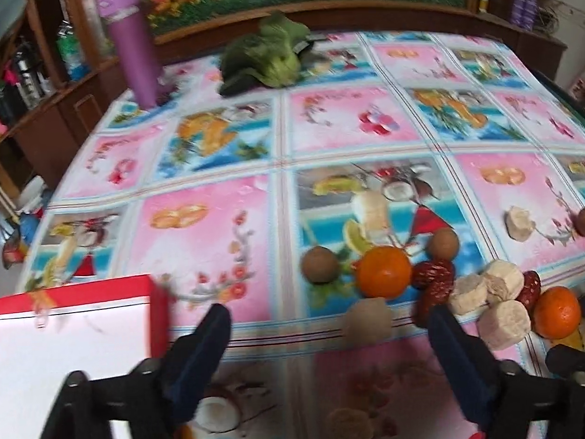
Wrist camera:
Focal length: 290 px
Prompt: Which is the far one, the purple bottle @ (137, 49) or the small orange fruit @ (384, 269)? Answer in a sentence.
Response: Comparing how far the purple bottle @ (137, 49) and the small orange fruit @ (384, 269) are from the camera, the farther is the purple bottle.

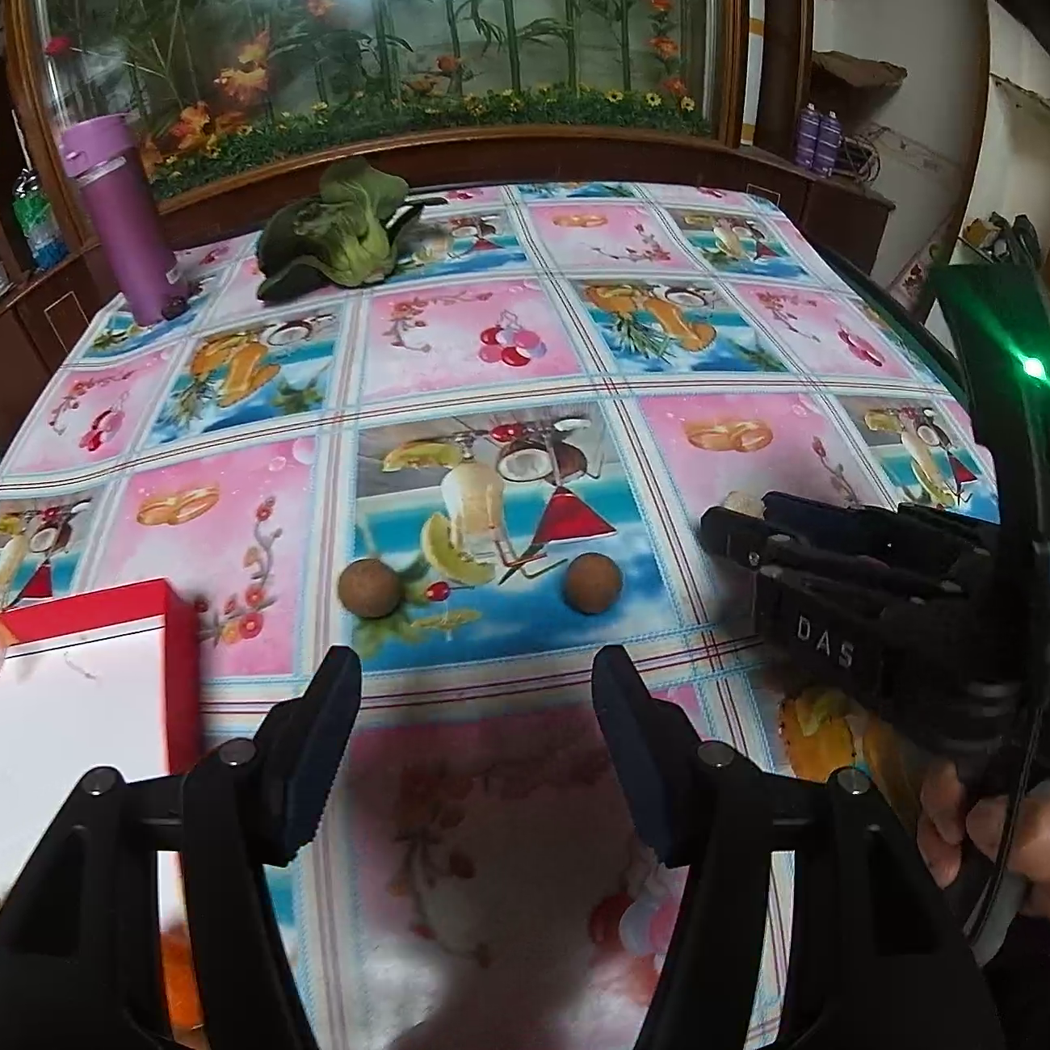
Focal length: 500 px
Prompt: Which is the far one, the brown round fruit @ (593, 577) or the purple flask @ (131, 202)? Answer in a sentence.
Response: Comparing how far the brown round fruit @ (593, 577) and the purple flask @ (131, 202) are from the camera, the farther is the purple flask.

